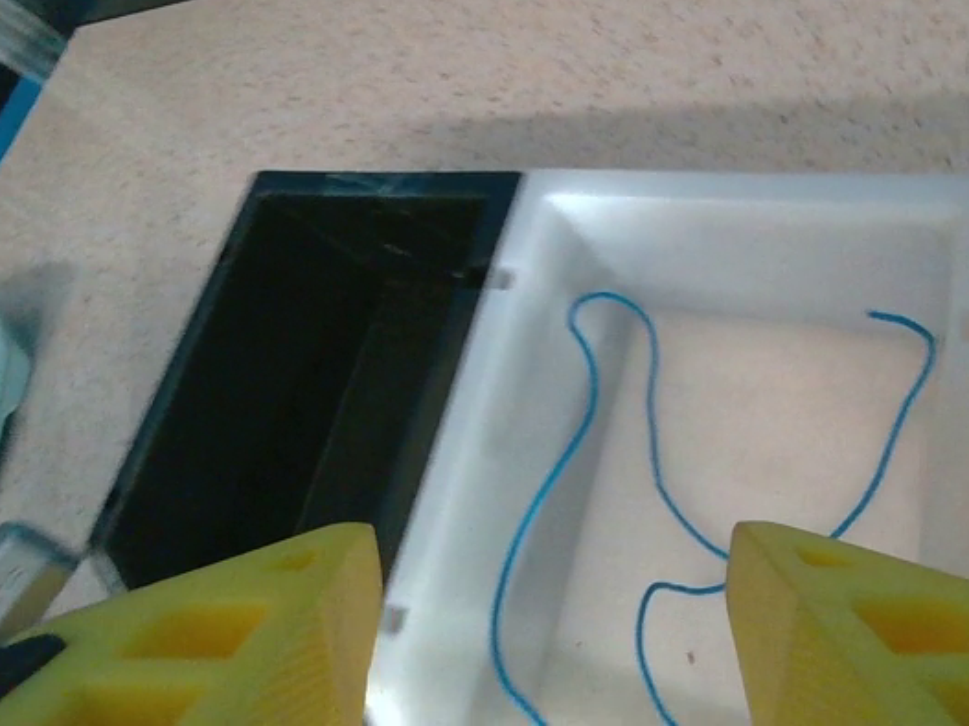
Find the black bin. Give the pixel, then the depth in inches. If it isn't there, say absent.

(302, 377), 11 in

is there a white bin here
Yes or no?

yes

